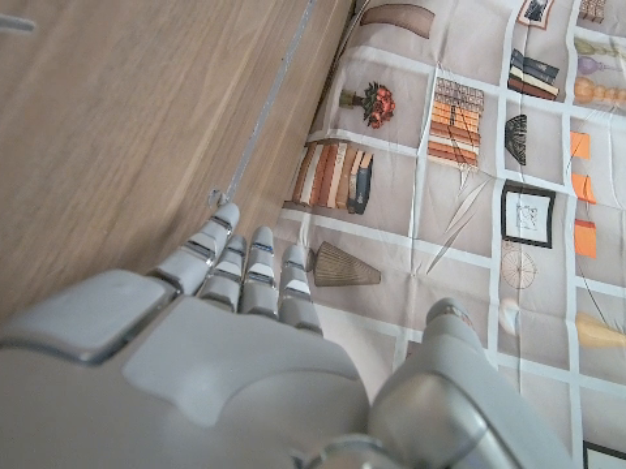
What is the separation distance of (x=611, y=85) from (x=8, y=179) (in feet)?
3.200

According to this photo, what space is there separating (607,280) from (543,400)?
24.3 cm

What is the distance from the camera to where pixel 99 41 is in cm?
10.5

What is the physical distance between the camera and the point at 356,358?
490mm

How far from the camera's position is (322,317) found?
50.9cm

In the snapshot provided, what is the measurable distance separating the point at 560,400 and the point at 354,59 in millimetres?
696

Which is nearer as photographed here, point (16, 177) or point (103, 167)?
point (16, 177)

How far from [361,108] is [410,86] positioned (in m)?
0.115

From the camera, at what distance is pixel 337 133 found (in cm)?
58.9

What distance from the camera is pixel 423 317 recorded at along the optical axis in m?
0.505

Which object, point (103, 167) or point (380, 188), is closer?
point (103, 167)

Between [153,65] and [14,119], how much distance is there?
0.213ft

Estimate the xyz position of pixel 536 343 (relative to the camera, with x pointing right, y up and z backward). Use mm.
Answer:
(383, -174, -509)

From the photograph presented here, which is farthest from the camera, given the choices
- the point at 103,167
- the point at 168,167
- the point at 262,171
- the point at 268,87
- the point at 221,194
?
the point at 262,171

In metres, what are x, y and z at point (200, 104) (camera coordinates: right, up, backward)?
(-0.071, 0.075, -0.182)

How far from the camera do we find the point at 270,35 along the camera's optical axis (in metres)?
0.261

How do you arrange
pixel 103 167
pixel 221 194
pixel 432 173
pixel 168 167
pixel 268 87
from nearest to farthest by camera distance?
pixel 103 167
pixel 168 167
pixel 221 194
pixel 268 87
pixel 432 173

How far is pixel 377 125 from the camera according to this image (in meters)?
0.598

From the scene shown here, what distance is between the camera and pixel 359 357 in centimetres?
49.0

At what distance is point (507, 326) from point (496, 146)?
327 millimetres

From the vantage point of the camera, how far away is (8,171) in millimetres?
87

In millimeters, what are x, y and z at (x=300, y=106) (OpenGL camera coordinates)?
(-20, 184, -455)
